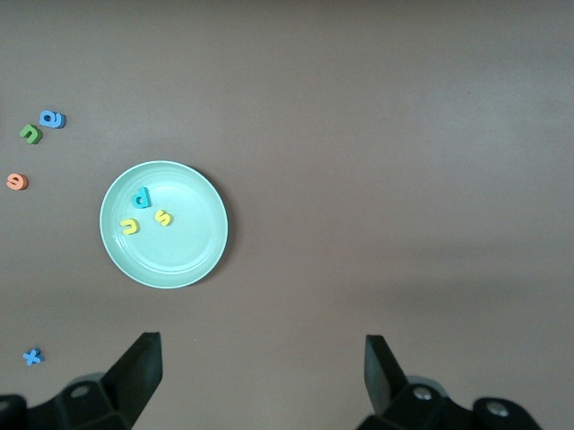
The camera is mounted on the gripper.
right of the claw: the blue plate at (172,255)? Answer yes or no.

no

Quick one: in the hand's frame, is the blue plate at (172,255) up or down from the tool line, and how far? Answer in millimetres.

Down by 48 mm.

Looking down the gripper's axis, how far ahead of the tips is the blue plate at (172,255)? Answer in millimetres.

Roughly 388 mm.

